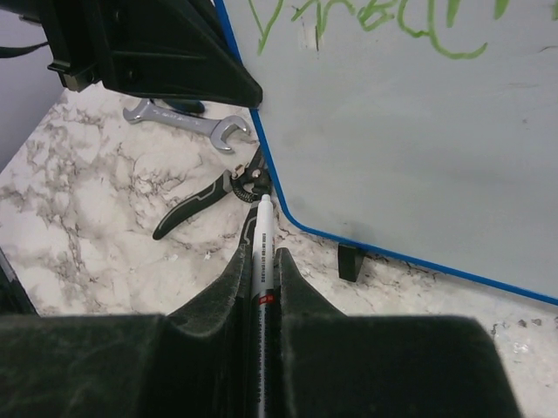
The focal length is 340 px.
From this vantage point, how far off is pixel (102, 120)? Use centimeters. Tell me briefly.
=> It's about 50.0 centimetres away.
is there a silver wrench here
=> Yes.
